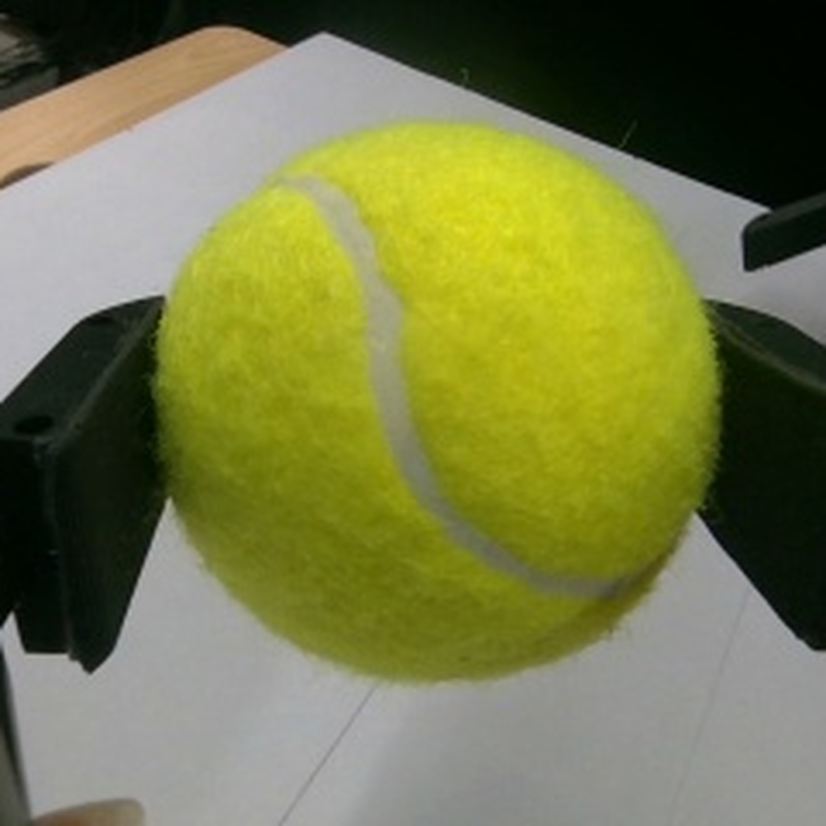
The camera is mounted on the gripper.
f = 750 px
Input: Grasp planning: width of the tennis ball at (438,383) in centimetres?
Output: Roughly 5.4 cm.
